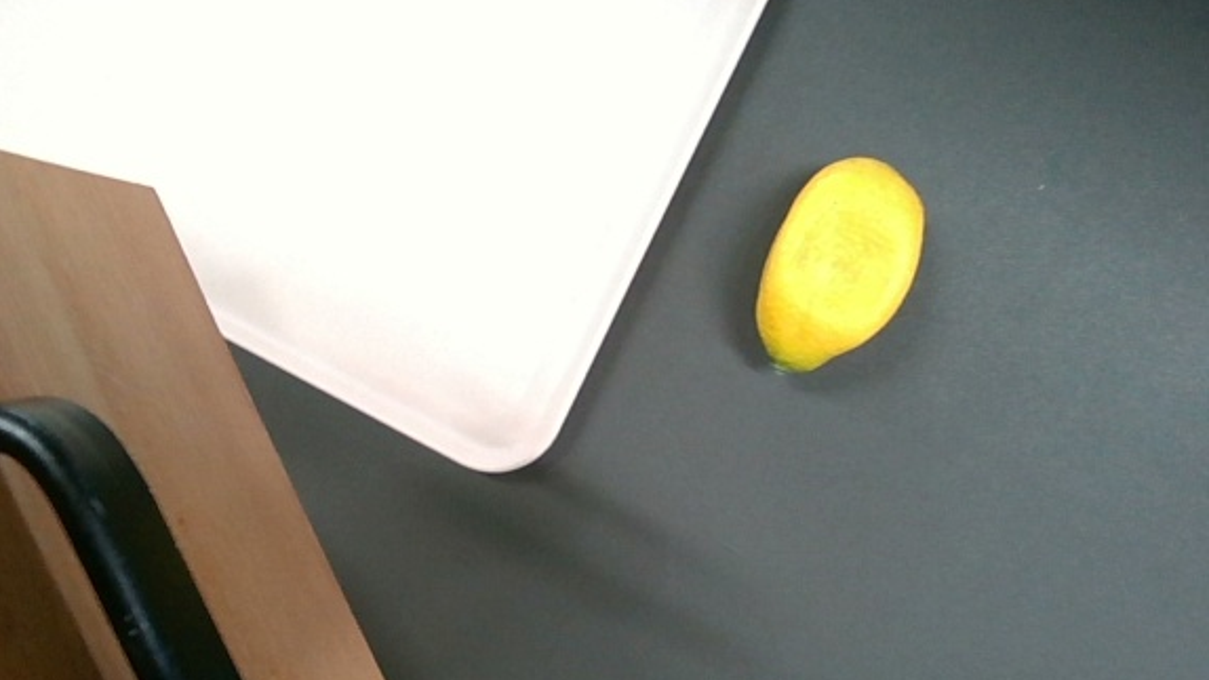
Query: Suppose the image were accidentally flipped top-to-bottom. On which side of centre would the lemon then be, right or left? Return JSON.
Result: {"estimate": "right"}
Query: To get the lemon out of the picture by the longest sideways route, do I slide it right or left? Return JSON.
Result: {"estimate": "left"}
